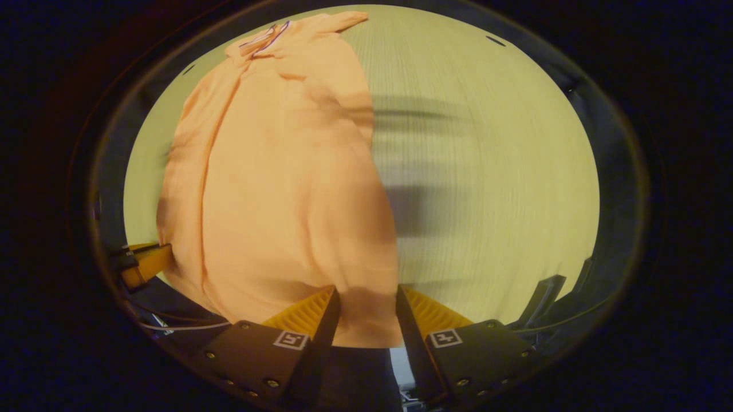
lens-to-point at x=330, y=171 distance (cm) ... 11.5
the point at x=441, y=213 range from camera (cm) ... 12.2
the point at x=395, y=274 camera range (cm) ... 12.3
